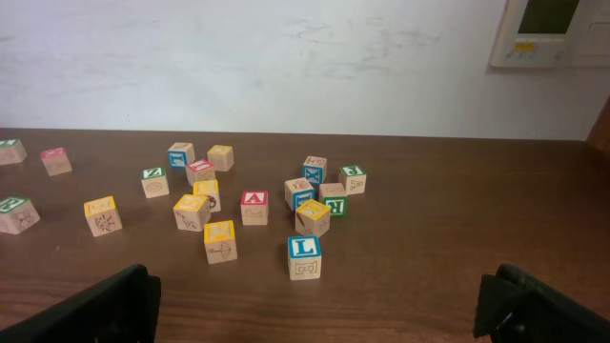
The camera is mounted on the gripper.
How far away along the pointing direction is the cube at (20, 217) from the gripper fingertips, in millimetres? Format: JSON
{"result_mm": 231}
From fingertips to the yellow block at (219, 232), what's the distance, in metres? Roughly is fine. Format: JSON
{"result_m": 0.24}
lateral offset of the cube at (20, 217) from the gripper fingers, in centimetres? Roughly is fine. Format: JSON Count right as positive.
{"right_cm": -33}
